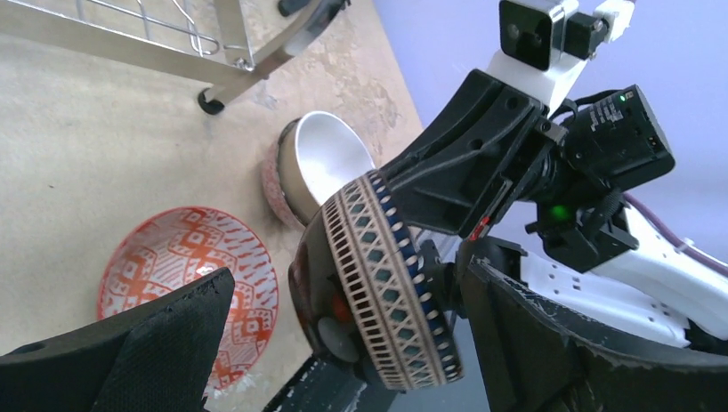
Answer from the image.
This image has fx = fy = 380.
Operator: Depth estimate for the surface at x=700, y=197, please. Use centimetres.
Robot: About 55.7 centimetres.
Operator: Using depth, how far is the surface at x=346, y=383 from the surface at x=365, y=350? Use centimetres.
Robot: About 25.3 centimetres apart.
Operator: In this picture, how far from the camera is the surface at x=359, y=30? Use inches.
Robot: The camera is 23.6 inches from the surface at x=359, y=30.
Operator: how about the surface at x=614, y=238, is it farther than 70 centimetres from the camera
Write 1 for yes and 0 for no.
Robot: 0
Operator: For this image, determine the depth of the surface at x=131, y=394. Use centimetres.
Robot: It's 8.2 centimetres away.
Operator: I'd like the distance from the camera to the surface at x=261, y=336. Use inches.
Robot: 10.6 inches or so.
